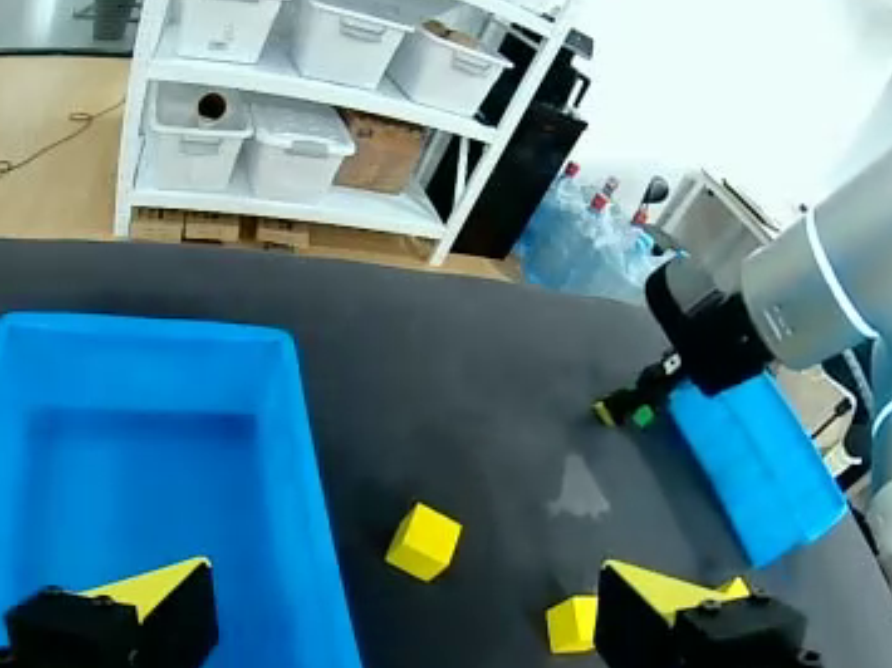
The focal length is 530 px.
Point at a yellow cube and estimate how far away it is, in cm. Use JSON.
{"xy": [420, 551], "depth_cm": 28.4}
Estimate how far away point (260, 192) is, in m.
1.48
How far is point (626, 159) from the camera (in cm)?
238.5
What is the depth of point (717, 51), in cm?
196.9
